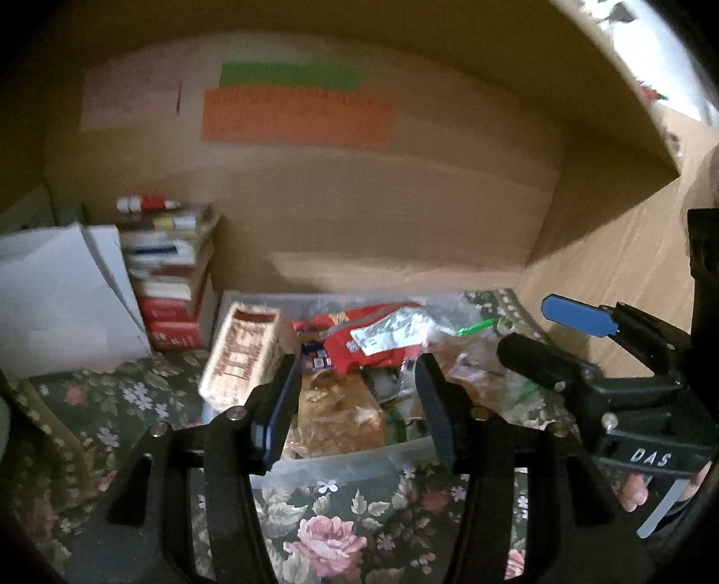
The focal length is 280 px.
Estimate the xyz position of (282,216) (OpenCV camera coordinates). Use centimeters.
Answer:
(-8.9, -8.7, 30.5)

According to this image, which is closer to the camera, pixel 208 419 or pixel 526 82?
pixel 208 419

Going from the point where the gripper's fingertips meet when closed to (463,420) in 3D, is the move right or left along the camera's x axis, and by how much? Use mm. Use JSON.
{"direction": "right", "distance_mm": 32}

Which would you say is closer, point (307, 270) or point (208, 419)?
point (208, 419)

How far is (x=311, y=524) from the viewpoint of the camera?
14.6cm

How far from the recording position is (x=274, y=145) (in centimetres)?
25.4

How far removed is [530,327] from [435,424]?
41.1 cm

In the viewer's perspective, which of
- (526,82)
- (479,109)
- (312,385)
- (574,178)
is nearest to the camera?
(312,385)

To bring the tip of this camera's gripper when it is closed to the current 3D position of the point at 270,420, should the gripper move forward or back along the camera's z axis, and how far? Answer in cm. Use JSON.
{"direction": "back", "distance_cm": 5.7}

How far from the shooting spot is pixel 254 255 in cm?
32.4

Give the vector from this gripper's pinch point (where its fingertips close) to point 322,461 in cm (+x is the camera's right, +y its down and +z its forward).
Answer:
(-2.0, 6.0, 0.2)

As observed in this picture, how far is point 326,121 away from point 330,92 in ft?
0.107

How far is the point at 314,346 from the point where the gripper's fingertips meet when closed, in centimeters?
9.5

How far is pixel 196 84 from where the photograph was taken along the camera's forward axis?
18.5 centimetres

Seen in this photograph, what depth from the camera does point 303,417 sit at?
144mm

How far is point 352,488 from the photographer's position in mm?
178

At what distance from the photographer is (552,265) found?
39.0 cm

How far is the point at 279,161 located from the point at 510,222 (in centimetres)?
35.2

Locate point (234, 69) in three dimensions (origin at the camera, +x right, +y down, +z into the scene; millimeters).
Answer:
(-126, -223, 189)

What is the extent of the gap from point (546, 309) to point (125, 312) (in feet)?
1.143

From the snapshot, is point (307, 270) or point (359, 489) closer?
point (359, 489)

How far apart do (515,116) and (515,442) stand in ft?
1.299

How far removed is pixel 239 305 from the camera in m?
0.176

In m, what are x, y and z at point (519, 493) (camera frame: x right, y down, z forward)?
(0.147, 0.186, 0.171)

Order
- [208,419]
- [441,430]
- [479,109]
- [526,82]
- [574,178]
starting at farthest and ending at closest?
[574,178] > [479,109] > [526,82] > [208,419] > [441,430]

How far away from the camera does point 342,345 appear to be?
20.9 cm

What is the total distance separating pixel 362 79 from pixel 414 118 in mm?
76
